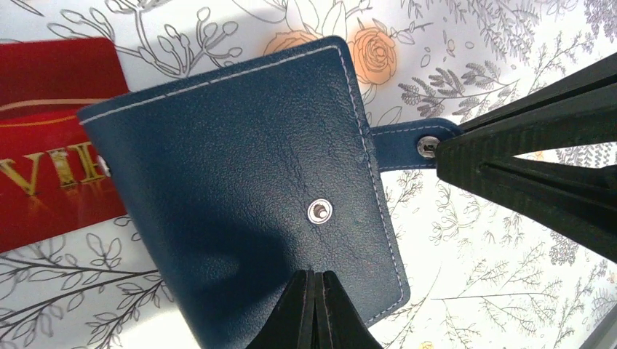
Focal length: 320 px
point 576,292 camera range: 26.6 centimetres
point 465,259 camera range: 18.8 centimetres
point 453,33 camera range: 17.3 centimetres
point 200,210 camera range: 8.2 centimetres
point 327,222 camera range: 10.1 centimetres
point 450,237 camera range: 18.0 centimetres
